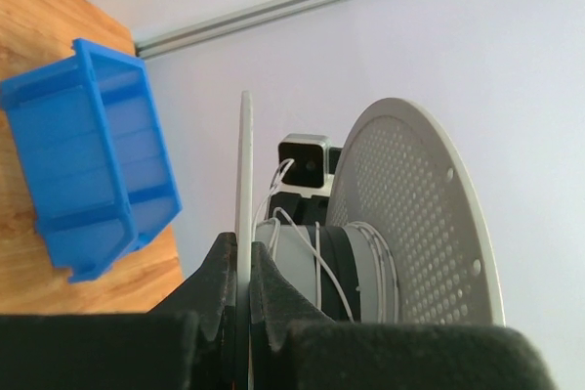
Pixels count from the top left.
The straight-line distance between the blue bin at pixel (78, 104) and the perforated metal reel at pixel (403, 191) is 35.8 cm.
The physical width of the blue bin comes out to 17.3 cm.
